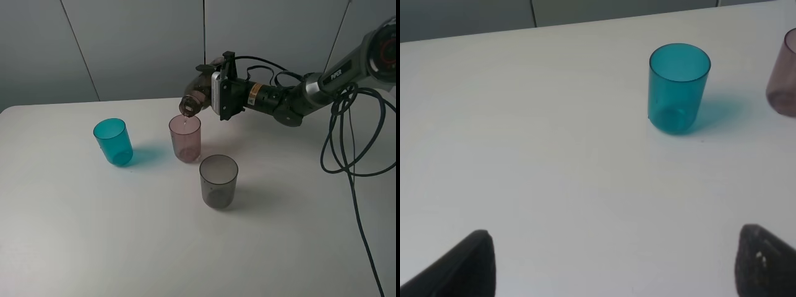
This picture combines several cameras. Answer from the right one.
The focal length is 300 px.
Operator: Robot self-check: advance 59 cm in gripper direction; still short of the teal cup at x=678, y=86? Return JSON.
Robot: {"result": false}
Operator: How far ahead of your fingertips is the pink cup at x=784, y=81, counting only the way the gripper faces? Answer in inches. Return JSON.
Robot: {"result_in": 13.6}
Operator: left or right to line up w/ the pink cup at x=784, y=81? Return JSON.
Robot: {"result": "right"}
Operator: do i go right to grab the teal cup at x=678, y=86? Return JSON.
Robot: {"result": true}
